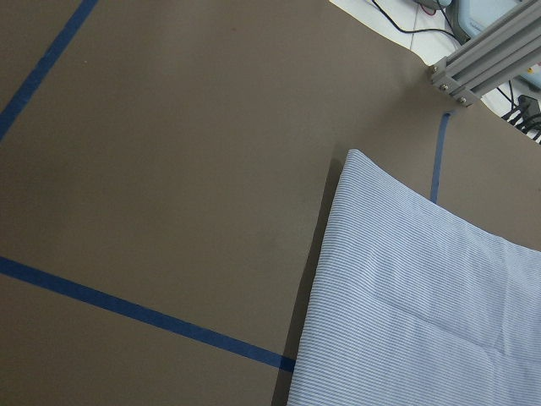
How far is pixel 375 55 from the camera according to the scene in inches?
18.61

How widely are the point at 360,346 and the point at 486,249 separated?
0.216 meters

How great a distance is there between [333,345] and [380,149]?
0.709 ft

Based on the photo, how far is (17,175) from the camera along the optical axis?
27.5 cm

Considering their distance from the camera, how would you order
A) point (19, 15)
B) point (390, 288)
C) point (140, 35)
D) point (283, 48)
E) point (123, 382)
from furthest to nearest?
point (283, 48), point (390, 288), point (140, 35), point (19, 15), point (123, 382)

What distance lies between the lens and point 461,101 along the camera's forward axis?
50.8cm

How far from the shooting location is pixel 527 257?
0.485m

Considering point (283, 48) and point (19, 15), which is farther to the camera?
point (283, 48)

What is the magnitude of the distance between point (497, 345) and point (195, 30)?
44.9 cm

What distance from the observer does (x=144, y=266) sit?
0.294 metres

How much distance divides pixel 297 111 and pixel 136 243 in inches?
8.10

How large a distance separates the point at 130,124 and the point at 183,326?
166mm

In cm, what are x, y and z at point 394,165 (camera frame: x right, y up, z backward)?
(13.6, 4.4, -43.5)

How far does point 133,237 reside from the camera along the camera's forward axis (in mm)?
296

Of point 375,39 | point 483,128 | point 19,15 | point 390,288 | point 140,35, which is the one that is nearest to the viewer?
point 19,15

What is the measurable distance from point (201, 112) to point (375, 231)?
204 mm

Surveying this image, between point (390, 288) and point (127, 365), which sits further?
point (390, 288)

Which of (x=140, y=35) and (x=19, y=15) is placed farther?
(x=140, y=35)

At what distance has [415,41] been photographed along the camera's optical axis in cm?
69.8

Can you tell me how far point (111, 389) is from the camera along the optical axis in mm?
262

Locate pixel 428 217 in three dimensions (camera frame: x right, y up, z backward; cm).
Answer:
(17.3, -1.4, -43.4)

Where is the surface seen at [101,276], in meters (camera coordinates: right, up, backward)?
(-0.121, -0.050, -0.279)

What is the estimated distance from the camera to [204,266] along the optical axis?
0.312 meters
